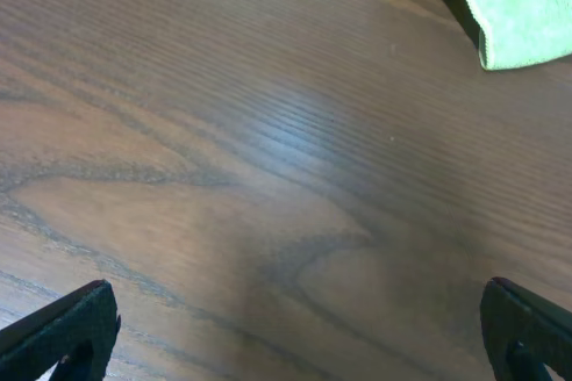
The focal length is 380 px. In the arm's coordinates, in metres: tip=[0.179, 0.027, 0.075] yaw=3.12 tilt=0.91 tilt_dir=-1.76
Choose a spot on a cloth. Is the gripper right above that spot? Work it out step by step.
Cloth: pixel (553, 9)
Going straight down, the gripper lands at: (252, 329)
Error right in the image ≈ 0.202 m
Error up in the image ≈ 0.215 m
Image right, in the arm's axes = (cos(yaw), sin(yaw)) = (cos(3.12), sin(3.12)) = (-1.000, 0.022)
Image up, in the arm's axes = (-sin(yaw), cos(yaw)) = (-0.022, -1.000)
Move = error right × image right + error up × image up = 0.202 × (-1.000, 0.022) + 0.215 × (-0.022, -1.000) = (-0.207, -0.211) m
New position = tip + move = (0.179, 0.027) + (-0.207, -0.211) = (-0.028, -0.184) m
Length of the move = √((-0.207)² + (-0.211)²) = 0.296 m
Lined up (within 0.02 m)? 0.296 ≥ 0.02, so no
